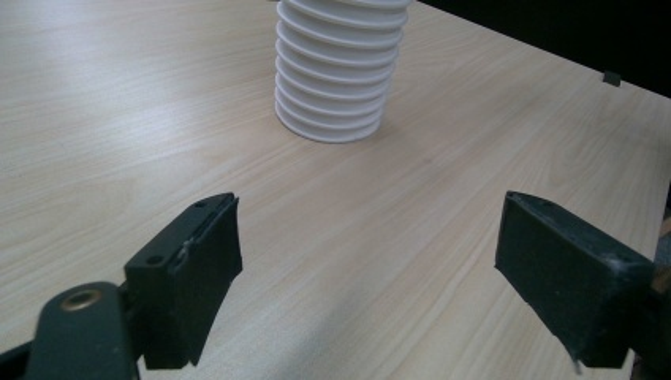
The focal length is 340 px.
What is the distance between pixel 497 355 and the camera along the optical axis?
0.159m

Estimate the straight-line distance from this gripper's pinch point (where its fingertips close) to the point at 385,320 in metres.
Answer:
0.075

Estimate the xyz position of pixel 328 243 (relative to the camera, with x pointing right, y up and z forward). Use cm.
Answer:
(-0.4, -2.9, 19.1)

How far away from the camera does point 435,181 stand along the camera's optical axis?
244 mm

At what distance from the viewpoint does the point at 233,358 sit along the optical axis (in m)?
0.141

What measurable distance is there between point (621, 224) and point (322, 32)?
9.60 inches

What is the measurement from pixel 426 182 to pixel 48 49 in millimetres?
334

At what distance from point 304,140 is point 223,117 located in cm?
6.4

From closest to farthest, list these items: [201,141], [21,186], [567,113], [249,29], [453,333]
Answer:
1. [453,333]
2. [21,186]
3. [201,141]
4. [567,113]
5. [249,29]

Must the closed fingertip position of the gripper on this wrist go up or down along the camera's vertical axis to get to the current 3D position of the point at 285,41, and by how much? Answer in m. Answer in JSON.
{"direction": "up", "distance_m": 0.103}

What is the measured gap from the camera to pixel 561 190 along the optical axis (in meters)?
0.259

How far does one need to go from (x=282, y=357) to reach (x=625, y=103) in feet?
1.583

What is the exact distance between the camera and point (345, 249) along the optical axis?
0.190 meters

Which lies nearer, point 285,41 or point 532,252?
point 532,252

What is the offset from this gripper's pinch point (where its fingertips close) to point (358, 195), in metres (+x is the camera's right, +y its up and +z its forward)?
(0.005, 0.004, 0.108)

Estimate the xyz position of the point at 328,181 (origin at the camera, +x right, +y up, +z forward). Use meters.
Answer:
(-0.005, 0.006, 0.227)

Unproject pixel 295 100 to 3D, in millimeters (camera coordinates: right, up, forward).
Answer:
(-29, 63, 242)

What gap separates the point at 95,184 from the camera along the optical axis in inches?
7.69

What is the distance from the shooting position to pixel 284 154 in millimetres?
240

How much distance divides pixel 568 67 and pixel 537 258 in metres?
0.513

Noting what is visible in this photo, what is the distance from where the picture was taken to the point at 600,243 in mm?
67

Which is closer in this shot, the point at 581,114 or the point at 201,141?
the point at 201,141

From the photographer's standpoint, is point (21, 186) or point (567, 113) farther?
point (567, 113)

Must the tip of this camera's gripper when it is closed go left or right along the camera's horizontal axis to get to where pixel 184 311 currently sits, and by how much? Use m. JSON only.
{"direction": "left", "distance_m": 0.040}

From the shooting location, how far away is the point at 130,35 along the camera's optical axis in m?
0.336

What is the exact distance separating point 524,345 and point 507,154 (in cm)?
16.6

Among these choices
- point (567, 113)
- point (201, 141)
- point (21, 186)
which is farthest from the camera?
point (567, 113)
